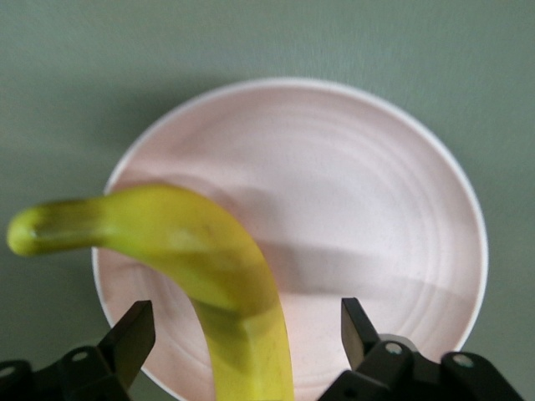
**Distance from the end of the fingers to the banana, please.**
64 mm

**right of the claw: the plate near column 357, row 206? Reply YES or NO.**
YES

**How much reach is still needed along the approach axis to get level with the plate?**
12 mm

